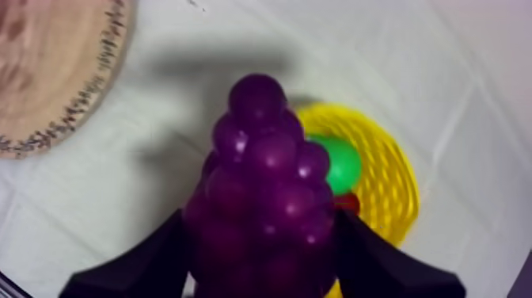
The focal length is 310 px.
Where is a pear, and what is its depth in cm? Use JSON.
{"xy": [342, 165], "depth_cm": 30.3}
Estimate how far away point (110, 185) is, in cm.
30.2
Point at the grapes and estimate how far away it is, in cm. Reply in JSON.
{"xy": [265, 190], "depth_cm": 11.0}
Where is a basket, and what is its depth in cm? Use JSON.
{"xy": [391, 182], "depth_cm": 31.3}
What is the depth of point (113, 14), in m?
0.278
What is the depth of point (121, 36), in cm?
28.1
